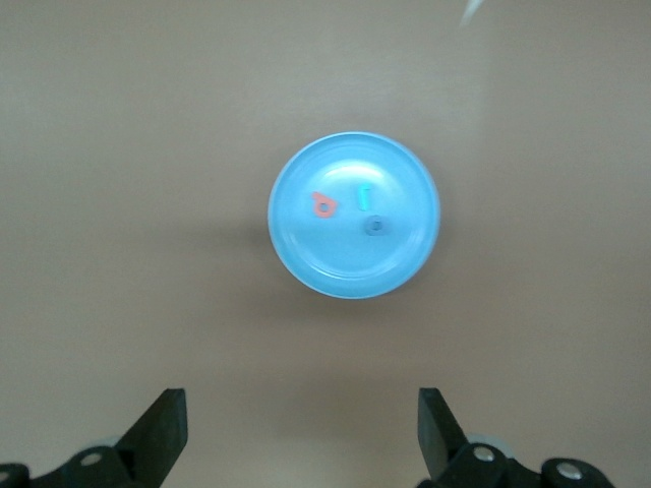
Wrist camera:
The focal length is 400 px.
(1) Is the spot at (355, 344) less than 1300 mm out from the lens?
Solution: Yes.
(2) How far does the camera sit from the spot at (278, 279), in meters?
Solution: 0.501
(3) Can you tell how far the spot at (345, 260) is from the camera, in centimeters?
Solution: 48.6
